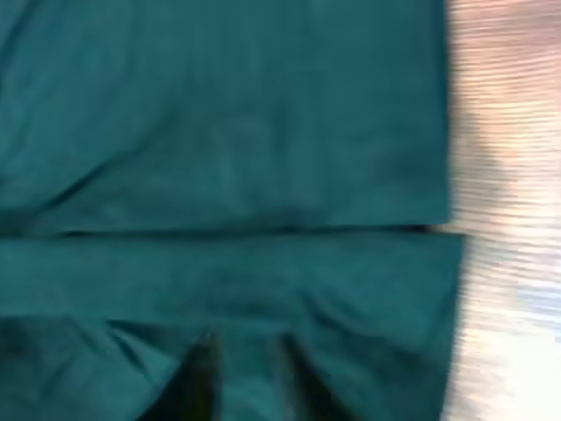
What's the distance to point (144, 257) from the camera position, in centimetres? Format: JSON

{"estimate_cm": 22.9}

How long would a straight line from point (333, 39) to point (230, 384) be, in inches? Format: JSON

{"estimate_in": 7.8}

